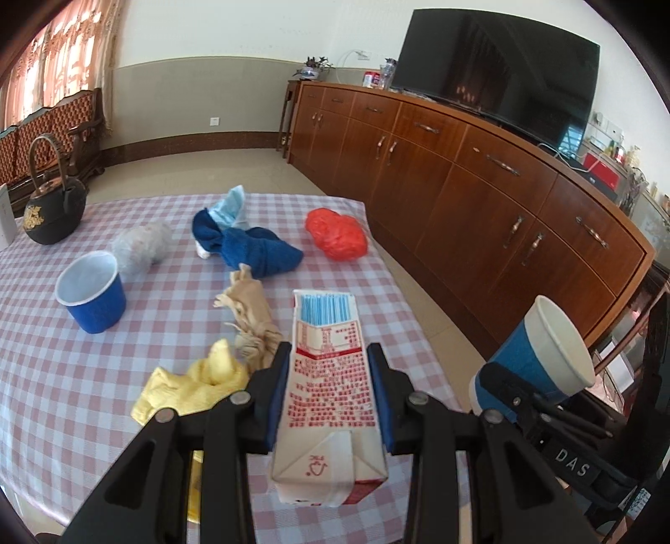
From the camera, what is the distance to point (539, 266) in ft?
2.011

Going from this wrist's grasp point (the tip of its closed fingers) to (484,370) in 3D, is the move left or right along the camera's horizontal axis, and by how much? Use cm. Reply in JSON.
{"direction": "right", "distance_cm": 10.3}

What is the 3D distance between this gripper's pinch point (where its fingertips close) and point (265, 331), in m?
0.087

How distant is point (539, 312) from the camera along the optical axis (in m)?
0.111

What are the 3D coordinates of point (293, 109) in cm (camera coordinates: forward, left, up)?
(180.9, 29.1, 151.4)

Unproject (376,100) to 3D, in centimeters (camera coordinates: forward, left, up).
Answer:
(104.8, -25.4, 95.2)

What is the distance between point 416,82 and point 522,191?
0.997m

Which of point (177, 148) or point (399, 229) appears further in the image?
point (177, 148)

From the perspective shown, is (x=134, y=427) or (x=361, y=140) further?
(x=361, y=140)

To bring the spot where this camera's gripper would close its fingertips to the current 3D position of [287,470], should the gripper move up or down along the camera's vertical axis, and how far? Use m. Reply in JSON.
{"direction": "down", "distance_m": 0.021}

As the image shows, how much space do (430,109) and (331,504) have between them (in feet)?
3.878

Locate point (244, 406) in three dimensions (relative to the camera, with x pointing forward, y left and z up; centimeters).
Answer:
(7.0, 2.6, -3.8)

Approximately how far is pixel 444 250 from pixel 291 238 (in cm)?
79.9

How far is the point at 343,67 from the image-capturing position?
5.398 feet

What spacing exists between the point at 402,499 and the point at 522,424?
0.368ft

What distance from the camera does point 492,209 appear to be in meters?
0.730

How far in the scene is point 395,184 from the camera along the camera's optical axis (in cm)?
110.5

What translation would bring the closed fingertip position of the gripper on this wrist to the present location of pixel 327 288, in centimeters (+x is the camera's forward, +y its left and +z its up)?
(16.8, 0.0, 3.1)

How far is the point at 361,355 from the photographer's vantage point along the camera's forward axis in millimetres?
107

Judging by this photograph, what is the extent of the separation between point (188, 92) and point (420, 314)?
2.546m

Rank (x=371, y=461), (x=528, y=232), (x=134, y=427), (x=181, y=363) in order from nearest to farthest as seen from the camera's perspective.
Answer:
1. (x=371, y=461)
2. (x=134, y=427)
3. (x=181, y=363)
4. (x=528, y=232)

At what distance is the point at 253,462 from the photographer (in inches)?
5.82

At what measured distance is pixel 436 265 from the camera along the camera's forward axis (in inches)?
39.74

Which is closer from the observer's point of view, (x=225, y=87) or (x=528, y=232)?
(x=528, y=232)

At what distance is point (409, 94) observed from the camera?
104.0 cm

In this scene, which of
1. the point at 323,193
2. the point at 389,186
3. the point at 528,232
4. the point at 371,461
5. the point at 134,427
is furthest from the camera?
the point at 323,193
